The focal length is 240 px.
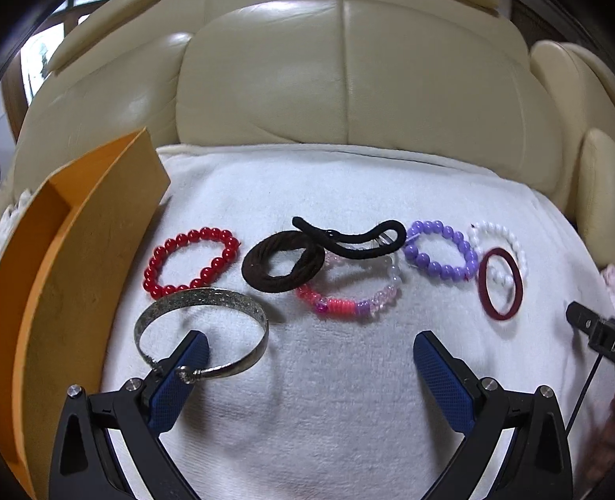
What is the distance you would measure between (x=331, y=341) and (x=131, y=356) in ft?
0.382

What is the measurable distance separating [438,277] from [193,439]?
0.549 ft

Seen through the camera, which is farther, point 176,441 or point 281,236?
point 281,236

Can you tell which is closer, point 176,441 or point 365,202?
point 176,441

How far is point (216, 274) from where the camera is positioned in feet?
0.451

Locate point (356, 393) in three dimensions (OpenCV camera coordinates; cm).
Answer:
(2.3, 6.6, 9.6)

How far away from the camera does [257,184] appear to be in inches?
8.17

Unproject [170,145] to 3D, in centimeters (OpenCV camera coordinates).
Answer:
(-21.2, -16.7, 31.0)

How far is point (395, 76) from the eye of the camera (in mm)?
212

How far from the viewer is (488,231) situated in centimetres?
17.0

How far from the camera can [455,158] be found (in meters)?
0.252

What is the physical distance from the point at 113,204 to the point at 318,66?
0.246 m

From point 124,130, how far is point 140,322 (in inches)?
13.57

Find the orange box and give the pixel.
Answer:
[61, 269]

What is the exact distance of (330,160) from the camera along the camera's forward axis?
9.48 inches

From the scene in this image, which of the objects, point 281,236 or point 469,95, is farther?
point 469,95

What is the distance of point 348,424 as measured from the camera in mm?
86

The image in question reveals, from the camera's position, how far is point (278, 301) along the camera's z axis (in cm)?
12.8

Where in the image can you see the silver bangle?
(201, 334)
